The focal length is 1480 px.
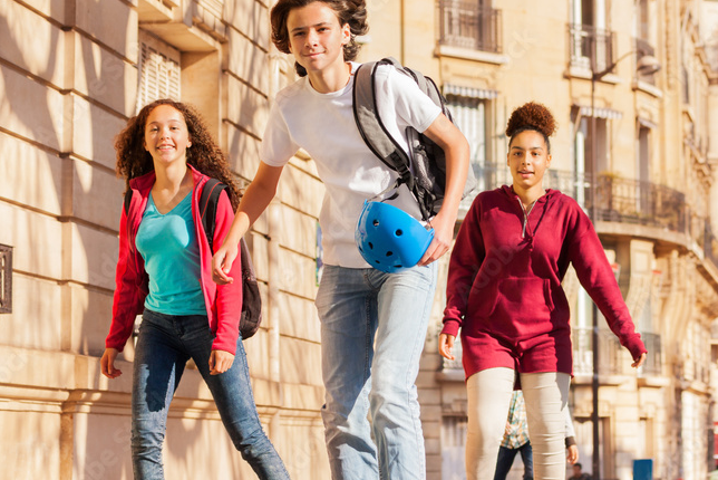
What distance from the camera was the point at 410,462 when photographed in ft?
17.0

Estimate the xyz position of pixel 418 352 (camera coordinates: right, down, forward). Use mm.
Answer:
(212, 398, 5251)

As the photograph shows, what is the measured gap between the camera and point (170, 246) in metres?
6.34

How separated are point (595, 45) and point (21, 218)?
28.8 metres

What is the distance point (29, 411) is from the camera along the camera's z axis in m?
8.08

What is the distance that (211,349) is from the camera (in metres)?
6.22

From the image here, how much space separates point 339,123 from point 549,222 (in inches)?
64.4

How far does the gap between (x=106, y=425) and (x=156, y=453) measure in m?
2.78

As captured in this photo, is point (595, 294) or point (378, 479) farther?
point (595, 294)

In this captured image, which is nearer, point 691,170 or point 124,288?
point 124,288

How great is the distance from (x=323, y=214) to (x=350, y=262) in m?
0.25

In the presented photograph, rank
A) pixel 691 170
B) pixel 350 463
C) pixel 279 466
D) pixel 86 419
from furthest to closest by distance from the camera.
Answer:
1. pixel 691 170
2. pixel 86 419
3. pixel 279 466
4. pixel 350 463

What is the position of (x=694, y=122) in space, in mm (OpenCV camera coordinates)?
(10001, -3512, 44078)

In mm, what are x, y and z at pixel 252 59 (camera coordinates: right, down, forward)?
(-928, -1570, 12985)

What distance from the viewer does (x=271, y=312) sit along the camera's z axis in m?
13.1

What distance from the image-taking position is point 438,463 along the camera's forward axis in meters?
33.1

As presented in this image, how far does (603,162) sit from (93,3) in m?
27.6

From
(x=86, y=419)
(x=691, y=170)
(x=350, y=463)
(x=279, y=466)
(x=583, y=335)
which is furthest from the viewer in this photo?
(x=691, y=170)

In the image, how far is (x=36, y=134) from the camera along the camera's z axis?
877 centimetres

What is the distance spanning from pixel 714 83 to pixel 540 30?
64.3 feet

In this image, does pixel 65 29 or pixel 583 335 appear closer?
pixel 65 29

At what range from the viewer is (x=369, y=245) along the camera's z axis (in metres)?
5.14

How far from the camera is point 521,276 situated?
260 inches
